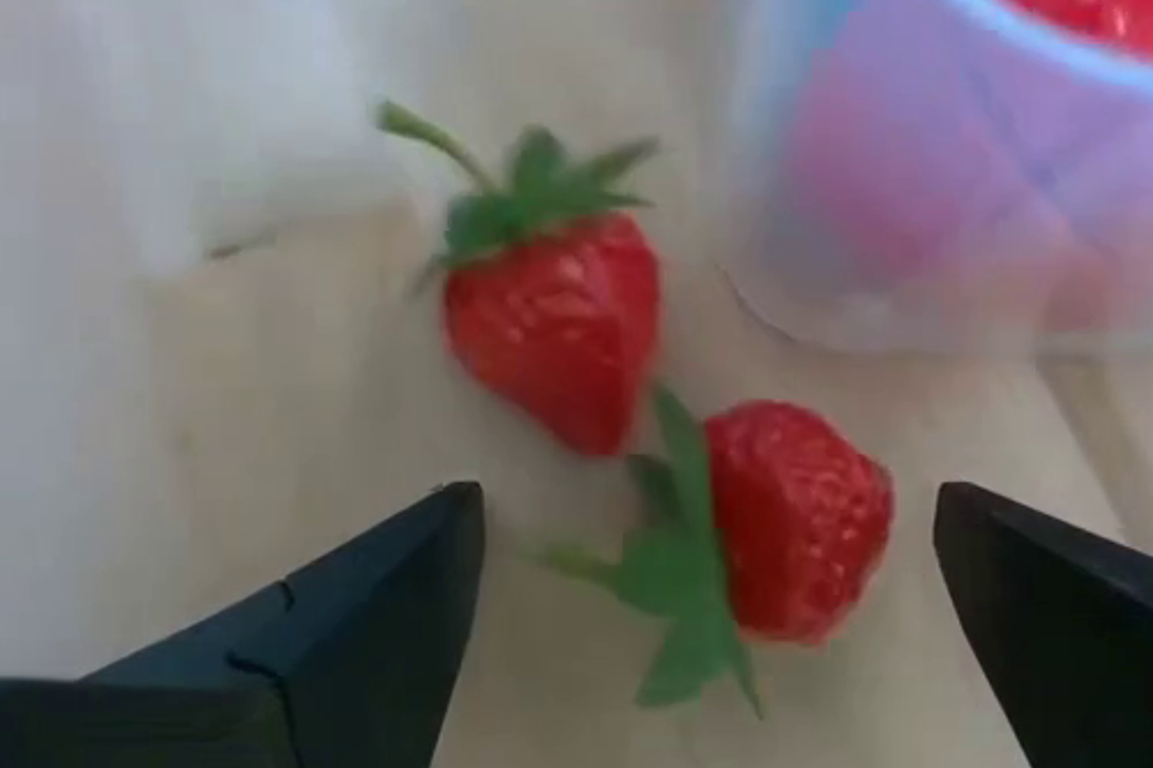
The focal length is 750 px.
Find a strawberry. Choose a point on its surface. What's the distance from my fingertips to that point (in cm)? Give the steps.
Where the fingertips would meet: at (731, 515), depth ≈ 10.9 cm
Strawberry: at (805, 494), depth ≈ 9.3 cm
Ahead = object depth − fingertip depth = 9.3 − 10.9 = -1.6 cm
Right of the fingertips ≈ 0.8 cm
Down from the fingertips ≈ -0.5 cm
Straight-line distance = √(ahead² + right² + down²) = √((-1.6)² + 0.8² + (-0.5)²) = 1.9 cm
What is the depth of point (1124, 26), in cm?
8.1
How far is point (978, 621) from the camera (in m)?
0.096
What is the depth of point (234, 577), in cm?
10.8
